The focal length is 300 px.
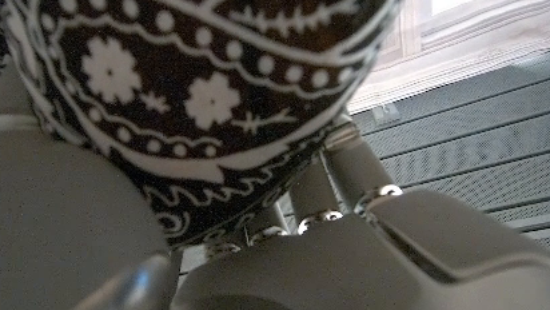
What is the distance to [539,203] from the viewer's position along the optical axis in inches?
51.54

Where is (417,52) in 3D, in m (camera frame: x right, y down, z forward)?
(0.297, -0.201, 0.701)

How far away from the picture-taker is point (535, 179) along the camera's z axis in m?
1.349

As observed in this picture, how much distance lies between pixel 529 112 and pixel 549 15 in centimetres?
108.7

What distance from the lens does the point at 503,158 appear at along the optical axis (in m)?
1.436

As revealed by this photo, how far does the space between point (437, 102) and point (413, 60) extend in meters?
1.125

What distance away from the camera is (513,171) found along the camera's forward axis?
1.393 m

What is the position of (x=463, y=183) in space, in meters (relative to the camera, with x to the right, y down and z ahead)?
(0.791, 0.116, 1.416)

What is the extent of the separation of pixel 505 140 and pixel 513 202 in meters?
0.284

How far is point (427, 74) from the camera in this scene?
73.9 centimetres

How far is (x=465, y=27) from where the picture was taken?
65.6 centimetres

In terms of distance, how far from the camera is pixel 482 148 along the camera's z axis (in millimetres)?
1480

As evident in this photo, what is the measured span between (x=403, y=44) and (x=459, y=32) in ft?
0.321

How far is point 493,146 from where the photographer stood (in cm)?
147.6

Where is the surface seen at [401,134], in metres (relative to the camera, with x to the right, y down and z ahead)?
(0.635, -0.096, 1.667)

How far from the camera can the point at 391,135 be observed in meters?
1.677
